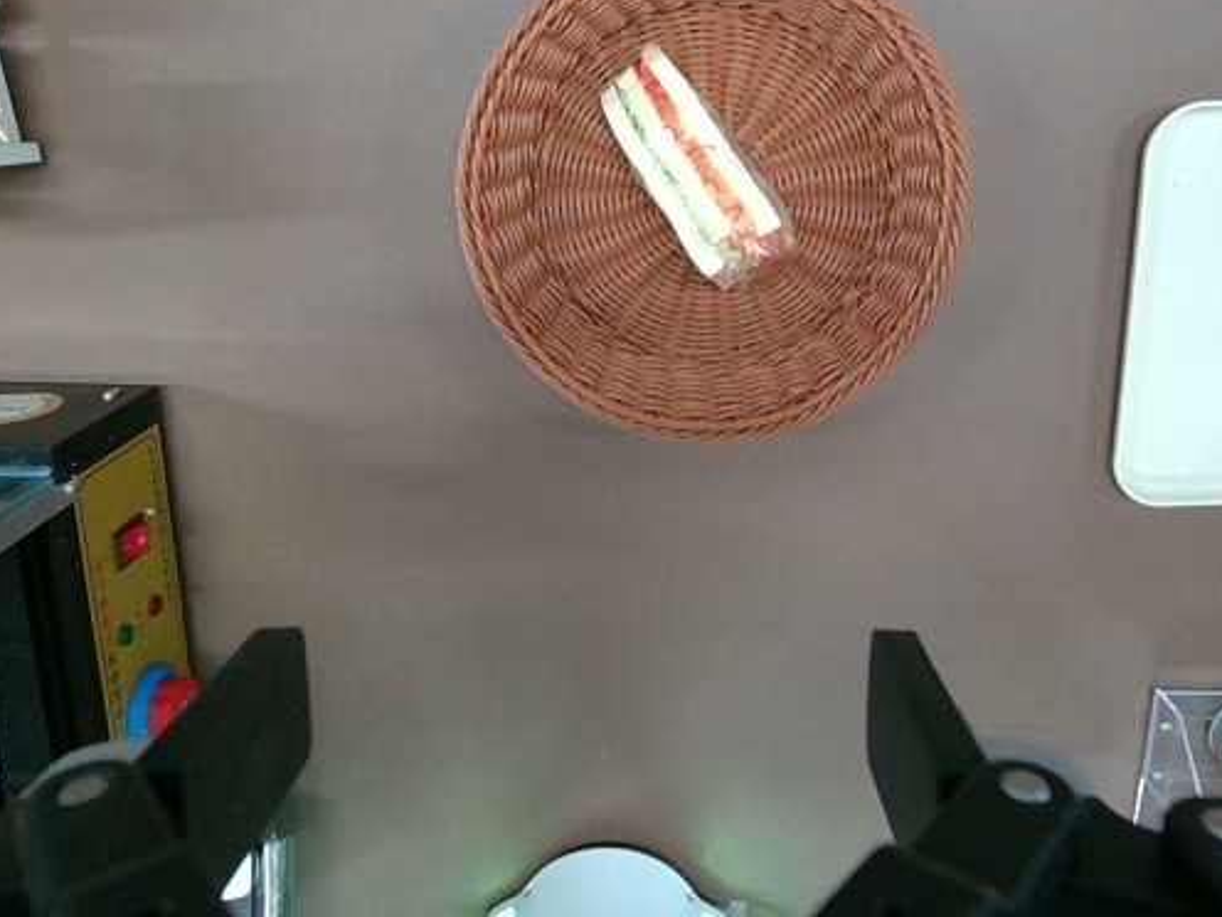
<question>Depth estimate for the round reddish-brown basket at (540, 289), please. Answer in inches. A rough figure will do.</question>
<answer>23 inches</answer>
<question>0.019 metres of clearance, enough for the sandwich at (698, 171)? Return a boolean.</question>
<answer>false</answer>
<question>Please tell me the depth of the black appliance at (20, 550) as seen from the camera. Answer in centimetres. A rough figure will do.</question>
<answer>51 centimetres</answer>
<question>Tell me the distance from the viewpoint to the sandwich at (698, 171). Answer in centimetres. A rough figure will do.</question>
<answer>49 centimetres</answer>
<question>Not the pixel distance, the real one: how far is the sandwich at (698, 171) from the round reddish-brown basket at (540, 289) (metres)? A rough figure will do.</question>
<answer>0.14 metres</answer>
